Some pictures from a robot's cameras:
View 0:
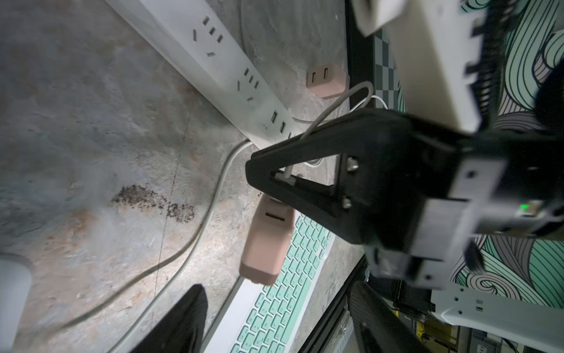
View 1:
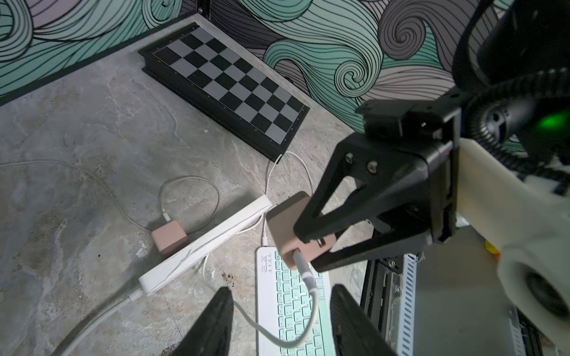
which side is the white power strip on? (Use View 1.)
Left.
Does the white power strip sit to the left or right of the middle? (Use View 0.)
Left.
